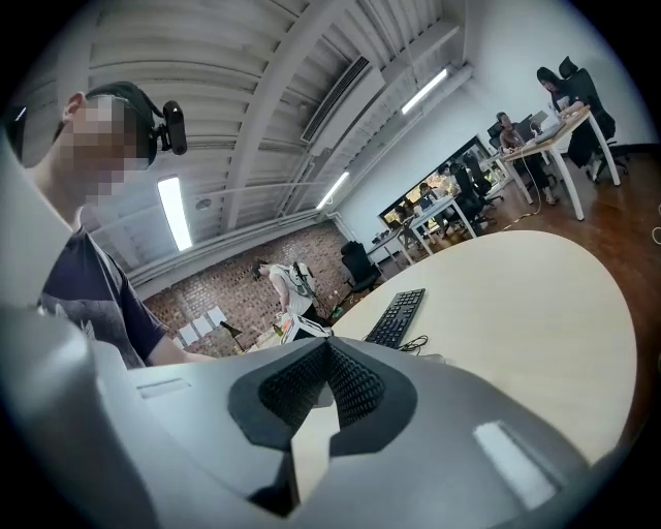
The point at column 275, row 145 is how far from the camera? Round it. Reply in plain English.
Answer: The depth is 7 feet.
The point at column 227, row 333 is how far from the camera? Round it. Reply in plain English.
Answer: The depth is 7 feet.
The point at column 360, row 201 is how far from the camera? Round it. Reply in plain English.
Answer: The depth is 16 feet.
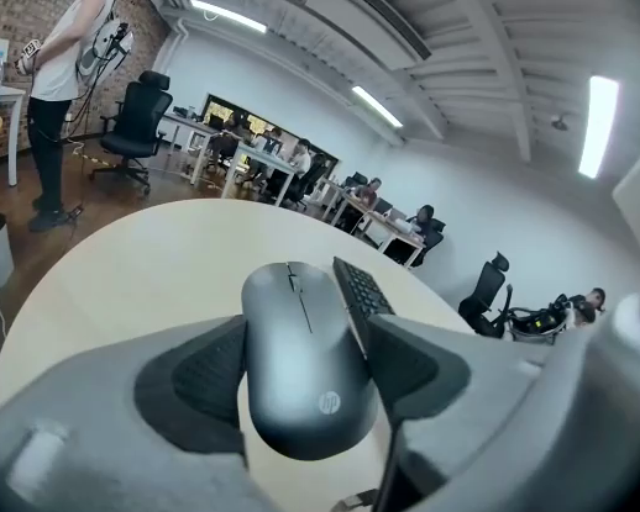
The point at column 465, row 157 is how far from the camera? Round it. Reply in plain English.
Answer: The depth is 9 feet.
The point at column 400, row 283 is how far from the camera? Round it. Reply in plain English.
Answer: The depth is 2 feet.
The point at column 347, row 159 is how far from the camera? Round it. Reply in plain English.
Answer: The depth is 15 feet.
